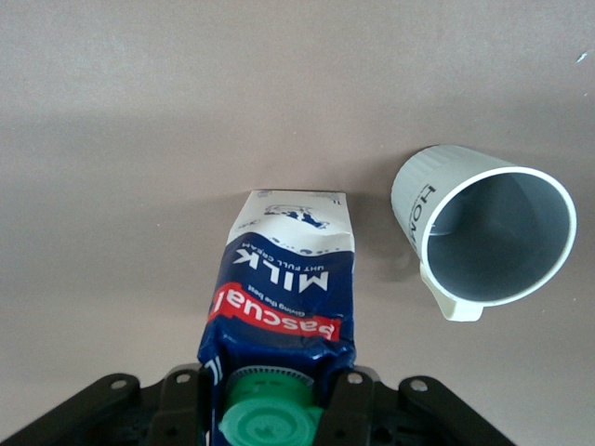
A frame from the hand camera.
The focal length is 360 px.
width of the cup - 78 mm
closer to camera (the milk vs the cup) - The milk
